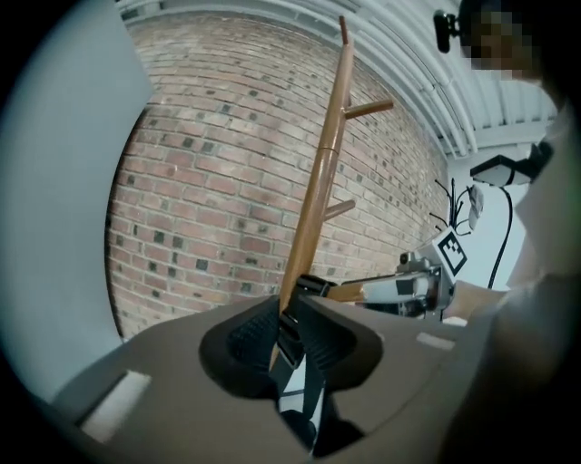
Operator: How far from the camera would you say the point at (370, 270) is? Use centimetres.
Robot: I'd estimate 68.1 cm.
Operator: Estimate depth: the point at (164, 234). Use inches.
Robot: 15.2 in from the camera.
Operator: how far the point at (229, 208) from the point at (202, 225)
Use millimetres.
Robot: approx 108 mm
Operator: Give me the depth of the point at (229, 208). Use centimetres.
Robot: That's 44.8 cm.
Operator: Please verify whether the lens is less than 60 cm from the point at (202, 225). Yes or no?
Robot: Yes
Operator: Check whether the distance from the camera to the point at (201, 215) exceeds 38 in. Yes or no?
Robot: No
